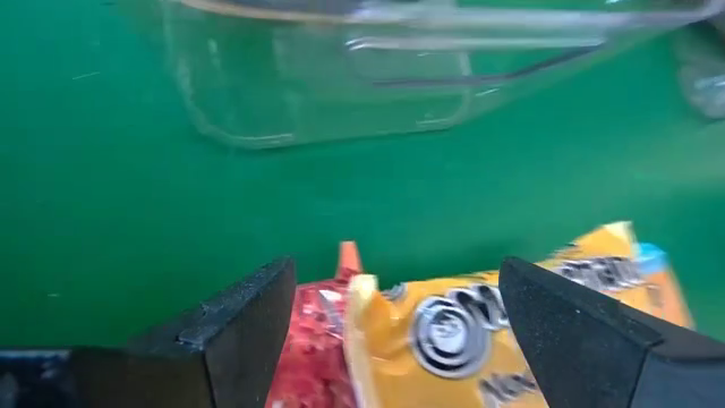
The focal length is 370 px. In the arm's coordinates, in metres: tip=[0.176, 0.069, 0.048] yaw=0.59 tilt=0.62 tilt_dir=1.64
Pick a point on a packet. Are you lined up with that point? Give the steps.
Packet: at (315, 311)
Going straight down, the gripper lands at: (353, 272)
Offset right in the image ≈ -0.018 m
Offset up in the image ≈ -0.013 m
Image right, in the arm's axes = (cos(yaw), sin(yaw)) = (cos(0.59), sin(0.59)) = (0.831, 0.556)
Image up, in the arm's axes = (-sin(yaw), cos(yaw)) = (-0.556, 0.831)
Move = offset right · image right + offset up · image up = -0.018 · (0.831, 0.556) + (-0.013) · (-0.556, 0.831) = (-0.008, -0.021) m
Goal = tip + move = (0.176, 0.069) + (-0.008, -0.021) = (0.168, 0.048) m
Distance to move = √((-0.008)² + (-0.021)²) = 0.022 m
Lined up (within 0.02 m)? 0.022 ≥ 0.02, so no
